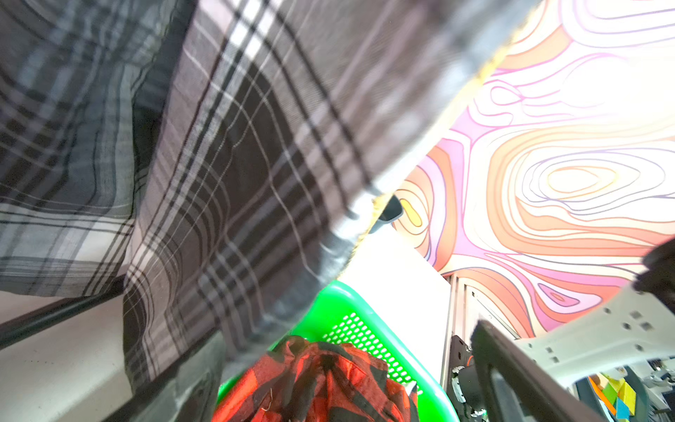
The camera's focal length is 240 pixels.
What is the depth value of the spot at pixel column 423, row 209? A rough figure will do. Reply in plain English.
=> Maybe 680 mm.
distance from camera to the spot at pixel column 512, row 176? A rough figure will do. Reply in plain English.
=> 558 mm or so.
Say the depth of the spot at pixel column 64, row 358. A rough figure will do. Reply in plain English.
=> 218 mm or so.
